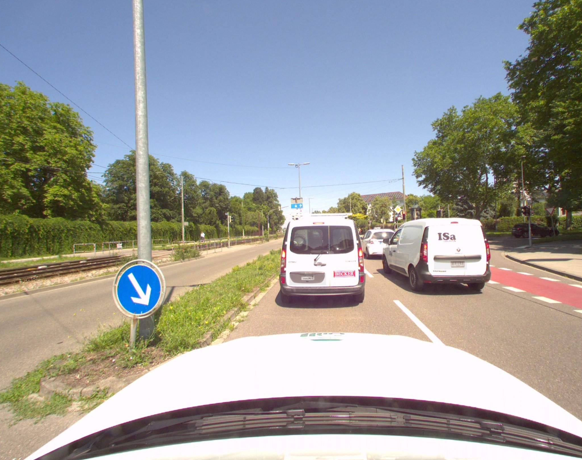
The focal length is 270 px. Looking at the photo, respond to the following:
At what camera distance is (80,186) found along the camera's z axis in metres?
27.4

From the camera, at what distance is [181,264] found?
15.3m

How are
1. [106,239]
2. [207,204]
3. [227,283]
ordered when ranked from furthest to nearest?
1. [207,204]
2. [106,239]
3. [227,283]

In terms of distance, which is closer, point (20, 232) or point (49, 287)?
point (49, 287)

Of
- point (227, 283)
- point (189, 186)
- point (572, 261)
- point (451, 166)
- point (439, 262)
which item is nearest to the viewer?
point (439, 262)

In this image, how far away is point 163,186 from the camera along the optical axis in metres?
45.0

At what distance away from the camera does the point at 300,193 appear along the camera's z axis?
29.6m

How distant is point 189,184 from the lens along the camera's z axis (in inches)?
1769

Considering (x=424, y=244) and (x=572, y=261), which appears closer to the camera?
(x=424, y=244)

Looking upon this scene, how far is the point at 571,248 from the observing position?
549 inches

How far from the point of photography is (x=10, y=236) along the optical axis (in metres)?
21.2

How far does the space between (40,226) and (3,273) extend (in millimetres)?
10234

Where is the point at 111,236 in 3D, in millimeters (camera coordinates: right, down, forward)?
(-18434, 693, 30724)

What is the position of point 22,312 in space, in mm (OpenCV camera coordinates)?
(-5603, 1711, 6422)

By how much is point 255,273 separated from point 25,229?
75.2 ft

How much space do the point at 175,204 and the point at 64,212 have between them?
57.8 ft

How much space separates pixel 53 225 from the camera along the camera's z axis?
24.5 m

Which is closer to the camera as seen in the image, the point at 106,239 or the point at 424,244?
the point at 424,244

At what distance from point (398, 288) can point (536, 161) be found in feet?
146

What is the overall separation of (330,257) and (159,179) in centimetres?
4468

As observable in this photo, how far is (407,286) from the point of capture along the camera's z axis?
7030mm

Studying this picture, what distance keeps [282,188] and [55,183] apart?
1999 centimetres

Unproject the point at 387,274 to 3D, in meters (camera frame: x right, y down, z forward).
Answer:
(3.30, 1.47, 9.02)
